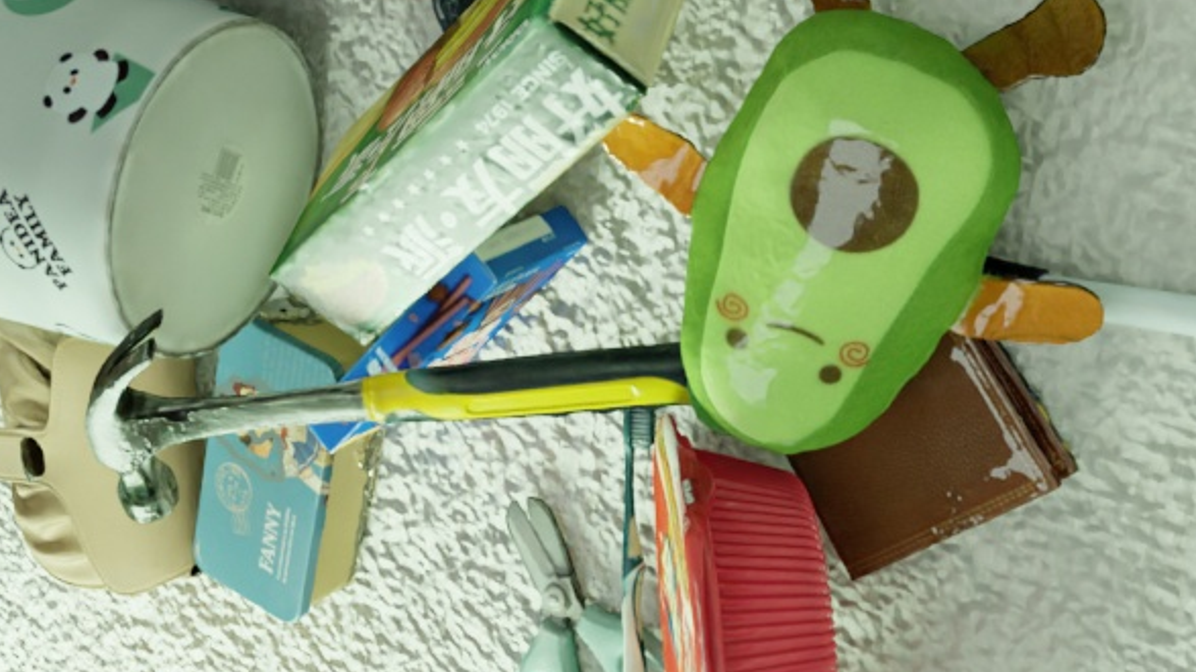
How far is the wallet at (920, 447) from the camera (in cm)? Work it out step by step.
Edge pixels: (822, 528), (1038, 401)
True span ≈ 11.4 cm
Span in the image = √((1038 − 822)² + (528 − 401)²) = 251 px
Focal length ≈ 1870 px
Depth = focal length × true span / span in the image = 1870 × 11.4 / 251 = 84.9 cm
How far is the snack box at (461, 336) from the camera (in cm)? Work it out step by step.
Edge pixels: (321, 440), (573, 215)
True span ≈ 17.3 cm
Span in the image = √((573 − 321)² + (440 − 215)²) = 338 px
Depth = focal length × true span / span in the image = 1870 × 17.3 / 338 = 95.7 cm
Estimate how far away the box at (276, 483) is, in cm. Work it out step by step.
Edge pixels: (307, 317), (276, 618)
True span ≈ 17.2 cm
Span in the image = √((307 − 276)² + (618 − 317)²) = 303 px
Depth = focal length × true span / span in the image = 1870 × 17.2 / 303 = 106.2 cm
